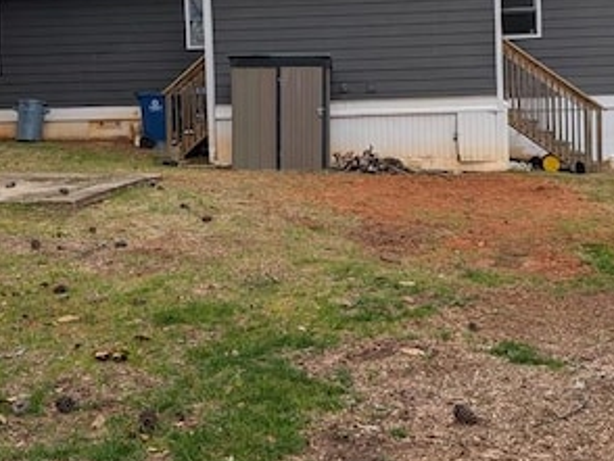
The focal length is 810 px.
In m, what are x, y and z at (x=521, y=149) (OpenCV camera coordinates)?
(3.08, -1.18, 11.46)

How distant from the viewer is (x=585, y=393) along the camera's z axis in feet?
11.0

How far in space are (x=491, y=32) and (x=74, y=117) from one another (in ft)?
22.3

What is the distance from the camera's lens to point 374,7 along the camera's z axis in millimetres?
10641

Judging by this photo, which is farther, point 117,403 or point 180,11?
point 180,11

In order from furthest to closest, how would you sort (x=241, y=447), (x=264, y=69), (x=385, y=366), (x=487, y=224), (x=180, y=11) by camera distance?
1. (x=180, y=11)
2. (x=264, y=69)
3. (x=487, y=224)
4. (x=385, y=366)
5. (x=241, y=447)

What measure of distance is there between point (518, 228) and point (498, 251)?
90 centimetres

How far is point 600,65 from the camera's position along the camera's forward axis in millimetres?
11875

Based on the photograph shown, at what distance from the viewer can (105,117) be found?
13.0m

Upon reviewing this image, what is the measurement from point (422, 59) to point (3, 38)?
274 inches

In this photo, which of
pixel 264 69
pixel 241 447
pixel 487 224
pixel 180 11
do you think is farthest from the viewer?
pixel 180 11

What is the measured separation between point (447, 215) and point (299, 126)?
3576mm

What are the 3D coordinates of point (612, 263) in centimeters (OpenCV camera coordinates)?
(207, 21, 548)

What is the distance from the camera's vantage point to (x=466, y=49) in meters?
10.4

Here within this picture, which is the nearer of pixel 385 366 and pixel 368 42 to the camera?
pixel 385 366

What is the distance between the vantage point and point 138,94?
498 inches

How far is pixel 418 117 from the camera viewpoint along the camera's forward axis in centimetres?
1064

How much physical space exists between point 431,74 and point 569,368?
7.48 metres

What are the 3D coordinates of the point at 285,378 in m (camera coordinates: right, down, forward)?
(-0.09, 0.61, 3.53)

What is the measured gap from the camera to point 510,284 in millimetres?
5001

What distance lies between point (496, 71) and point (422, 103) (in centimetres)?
104

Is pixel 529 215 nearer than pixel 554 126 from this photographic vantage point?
Yes

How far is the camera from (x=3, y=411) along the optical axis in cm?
324
